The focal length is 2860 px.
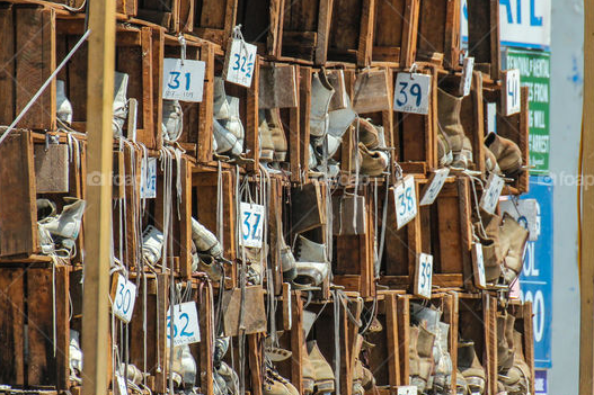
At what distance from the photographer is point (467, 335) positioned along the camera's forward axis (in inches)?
848

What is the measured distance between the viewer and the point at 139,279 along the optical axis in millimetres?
15397

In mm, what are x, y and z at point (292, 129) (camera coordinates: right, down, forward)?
(-29, -429, 18142)

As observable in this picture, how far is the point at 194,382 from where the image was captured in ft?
54.2

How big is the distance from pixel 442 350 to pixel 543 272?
8.73 meters

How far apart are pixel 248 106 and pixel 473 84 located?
13.6ft

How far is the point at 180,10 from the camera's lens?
16.3 m

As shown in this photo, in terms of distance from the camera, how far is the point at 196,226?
1644 cm

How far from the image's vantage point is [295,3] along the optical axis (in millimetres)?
19097

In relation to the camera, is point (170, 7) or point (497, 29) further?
point (497, 29)

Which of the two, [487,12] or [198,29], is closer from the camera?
[198,29]

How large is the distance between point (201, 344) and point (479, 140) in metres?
5.10

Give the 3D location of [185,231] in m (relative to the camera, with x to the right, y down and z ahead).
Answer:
(-0.63, 0.19, 16.08)

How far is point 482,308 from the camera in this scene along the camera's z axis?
69.8ft

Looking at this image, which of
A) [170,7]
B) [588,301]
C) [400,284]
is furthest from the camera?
[400,284]

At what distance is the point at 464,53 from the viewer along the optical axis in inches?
841

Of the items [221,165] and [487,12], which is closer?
[221,165]

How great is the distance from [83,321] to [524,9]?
62.7 ft

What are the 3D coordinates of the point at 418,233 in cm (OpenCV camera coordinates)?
(85, 25, 1993)

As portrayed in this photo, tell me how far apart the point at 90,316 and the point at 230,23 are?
7.58m

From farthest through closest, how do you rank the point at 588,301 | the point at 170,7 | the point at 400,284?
1. the point at 400,284
2. the point at 170,7
3. the point at 588,301

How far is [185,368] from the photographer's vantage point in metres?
16.2

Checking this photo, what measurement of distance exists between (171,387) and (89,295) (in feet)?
20.4
